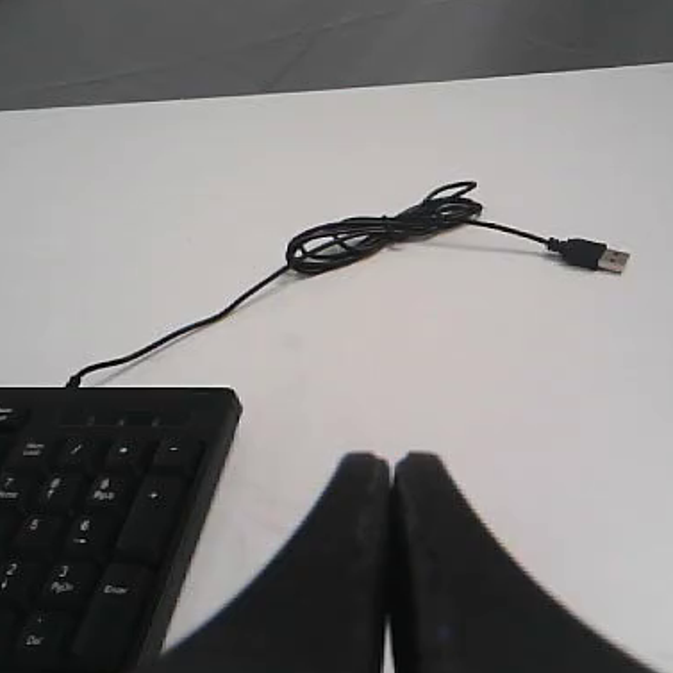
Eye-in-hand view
In the pointing direction, the distance still to close between the jaws and the keyboard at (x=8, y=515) is 18 centimeters.
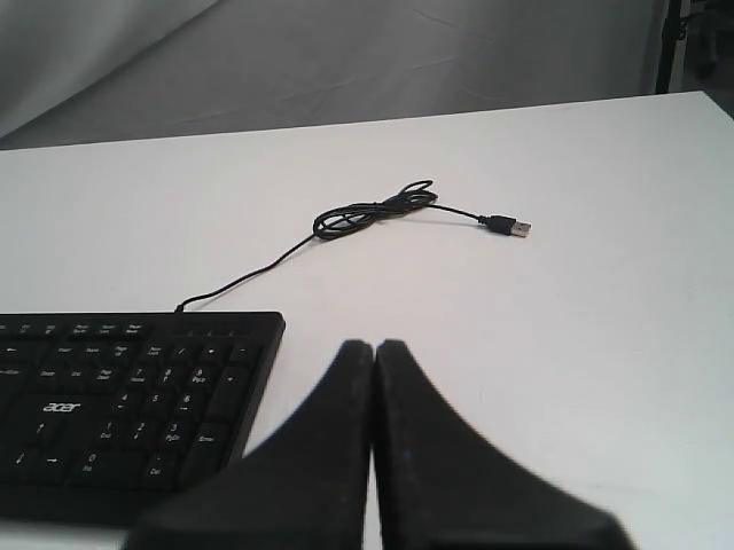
In the pointing direction, the distance still to close between the jaws and the keyboard at (x=127, y=400) is 18 centimeters.
